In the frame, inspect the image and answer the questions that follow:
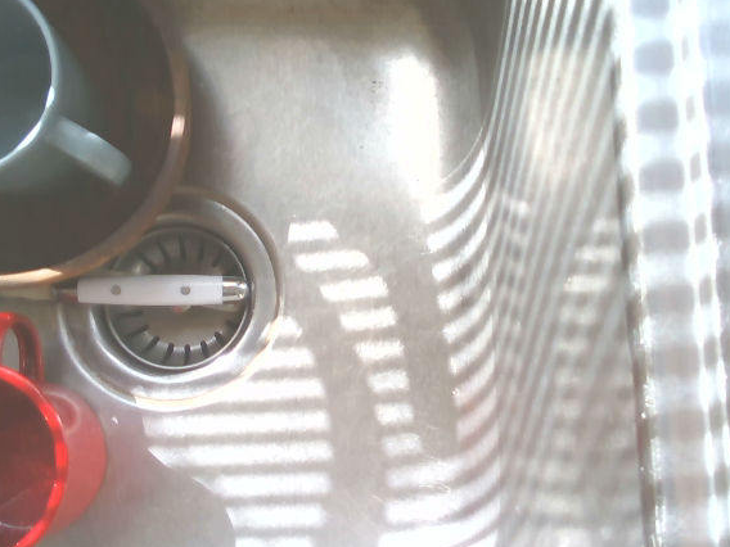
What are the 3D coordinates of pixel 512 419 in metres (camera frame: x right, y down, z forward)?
(0.069, 0.069, 0.369)

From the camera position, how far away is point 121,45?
0.39 m

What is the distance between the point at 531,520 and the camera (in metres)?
0.34

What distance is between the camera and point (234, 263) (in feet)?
1.35

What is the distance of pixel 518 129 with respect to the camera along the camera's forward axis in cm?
33.3

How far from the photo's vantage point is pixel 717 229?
0.695 ft

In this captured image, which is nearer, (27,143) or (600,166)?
(600,166)

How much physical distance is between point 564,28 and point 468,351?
0.18 metres

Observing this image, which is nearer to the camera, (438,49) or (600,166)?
(600,166)

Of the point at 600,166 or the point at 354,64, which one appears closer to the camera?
the point at 600,166

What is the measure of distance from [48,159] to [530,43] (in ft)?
0.68

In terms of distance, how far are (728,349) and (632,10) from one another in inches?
3.77

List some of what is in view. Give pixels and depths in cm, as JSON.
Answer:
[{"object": "brown bowl", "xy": [154, 143], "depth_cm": 38.1}, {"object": "white-handled utensil", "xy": [154, 289], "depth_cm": 40.0}]

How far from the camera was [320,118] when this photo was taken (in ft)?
1.35

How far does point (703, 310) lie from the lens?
210 millimetres

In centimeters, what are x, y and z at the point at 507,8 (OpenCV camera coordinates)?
(6.2, -11.6, 34.6)

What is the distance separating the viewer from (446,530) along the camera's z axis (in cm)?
39.4

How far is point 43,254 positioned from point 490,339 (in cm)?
22.9
